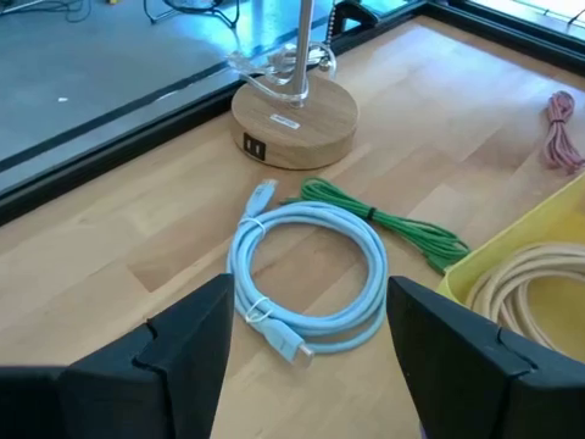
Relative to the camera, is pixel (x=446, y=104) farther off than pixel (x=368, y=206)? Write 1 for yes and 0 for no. 1
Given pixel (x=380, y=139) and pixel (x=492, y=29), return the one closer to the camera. Pixel (x=380, y=139).
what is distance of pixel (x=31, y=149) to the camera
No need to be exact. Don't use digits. Sixty-five inches.
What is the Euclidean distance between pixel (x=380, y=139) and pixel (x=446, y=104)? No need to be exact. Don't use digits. Five inches.
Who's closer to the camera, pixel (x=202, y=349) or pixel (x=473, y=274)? Pixel (x=202, y=349).
